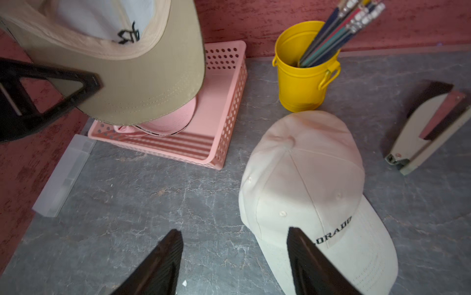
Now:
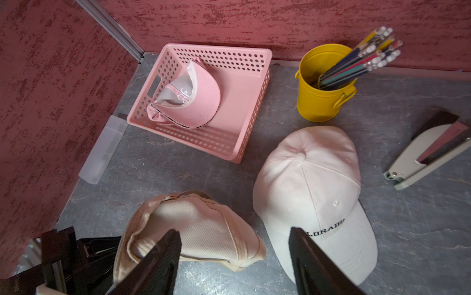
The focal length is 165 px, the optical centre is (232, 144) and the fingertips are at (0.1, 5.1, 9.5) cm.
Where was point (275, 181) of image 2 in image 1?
[262, 178]
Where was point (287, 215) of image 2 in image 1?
[281, 221]
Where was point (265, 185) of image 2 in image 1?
[251, 187]
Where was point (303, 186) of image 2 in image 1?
[296, 180]
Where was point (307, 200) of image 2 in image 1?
[302, 197]
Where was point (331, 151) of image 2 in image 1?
[323, 132]
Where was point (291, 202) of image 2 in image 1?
[283, 202]
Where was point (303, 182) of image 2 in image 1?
[295, 175]
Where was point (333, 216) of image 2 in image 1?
[338, 214]
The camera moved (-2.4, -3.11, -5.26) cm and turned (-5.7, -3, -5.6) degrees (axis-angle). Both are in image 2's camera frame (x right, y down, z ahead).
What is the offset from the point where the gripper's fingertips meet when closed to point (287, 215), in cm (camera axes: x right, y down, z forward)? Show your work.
In image 1: (281, 221)
Lens distortion: small
Without the rotation = (281, 221) rotated by (5.7, 3, 5.6) degrees = (281, 207)
Shift in y = 207 - 215 = -8 px, too small to triangulate
Estimated depth ≈ 26.4 cm
Right of the camera ≈ 8.8 cm
Down from the camera ≈ 10.6 cm
Offset = (right, down, depth) - fingertips = (8.8, 10.6, 26.4) - (0.1, 5.1, 9.5) = (8.7, 5.5, 16.9) cm
Would the fingertips close on that exact spot? no
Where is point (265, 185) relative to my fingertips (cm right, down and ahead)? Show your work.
In image 1: (251, 187)
Lens distortion: small
Without the rotation = (251, 187) rotated by (5.7, 3, 5.6) degrees = (256, 172)
Shift in y = 172 - 185 = -13 px
Pixels from centre = 172 - 144 = 28 px
Depth = (focal length * move down - pixels from centre * move ahead) / shift = (165 * (-3.11) - 28 * (-5.26)) / (-13) = (-513.15 - (-147.28)) / (-13) = -365.87 / (-13) = 28.1 cm
Right of the camera ≈ 5.7 cm
Down from the camera ≈ 6.6 cm
Offset = (right, down, depth) - fingertips = (5.7, 6.6, 28.1) - (0.1, 5.1, 9.5) = (5.6, 1.5, 18.6) cm
Would the fingertips close on that exact spot? no
